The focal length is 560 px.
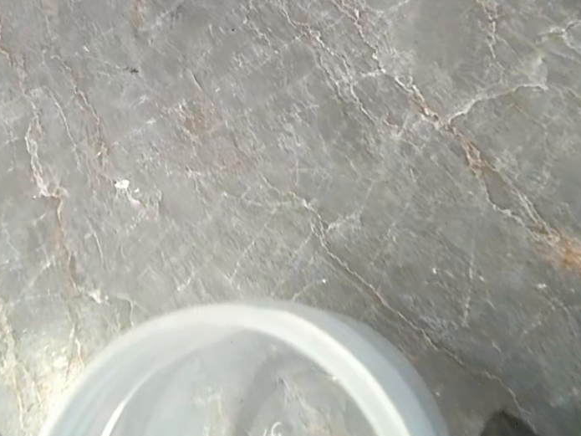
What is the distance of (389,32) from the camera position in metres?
0.239

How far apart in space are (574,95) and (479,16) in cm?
4.7

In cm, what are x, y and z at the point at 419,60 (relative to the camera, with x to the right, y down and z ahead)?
(5.3, -6.2, 23.3)

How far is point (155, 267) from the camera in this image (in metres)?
0.224

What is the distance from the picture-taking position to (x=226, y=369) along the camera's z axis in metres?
0.210

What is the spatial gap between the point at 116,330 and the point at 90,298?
1.7cm

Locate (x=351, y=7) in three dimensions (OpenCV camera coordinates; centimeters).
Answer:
(2.7, -8.8, 24.4)

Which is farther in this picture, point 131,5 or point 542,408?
point 131,5

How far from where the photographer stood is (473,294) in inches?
8.17

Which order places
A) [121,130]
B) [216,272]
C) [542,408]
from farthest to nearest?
[121,130]
[216,272]
[542,408]

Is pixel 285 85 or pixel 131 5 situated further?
pixel 131 5

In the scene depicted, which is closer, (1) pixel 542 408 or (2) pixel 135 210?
(1) pixel 542 408

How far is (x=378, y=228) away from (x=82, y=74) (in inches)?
5.97

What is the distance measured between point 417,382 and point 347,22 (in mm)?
137

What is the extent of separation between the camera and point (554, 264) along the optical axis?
207 mm

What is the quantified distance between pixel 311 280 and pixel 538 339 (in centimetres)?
7.6

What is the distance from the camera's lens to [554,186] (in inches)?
8.42

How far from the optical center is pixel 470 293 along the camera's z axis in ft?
0.681

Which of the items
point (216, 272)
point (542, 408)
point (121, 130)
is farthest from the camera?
point (121, 130)

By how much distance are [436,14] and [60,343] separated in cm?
19.9

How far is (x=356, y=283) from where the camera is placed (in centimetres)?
21.3

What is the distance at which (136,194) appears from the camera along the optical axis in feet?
0.765

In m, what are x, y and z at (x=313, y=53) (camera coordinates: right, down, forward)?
(0.010, -0.068, 0.241)
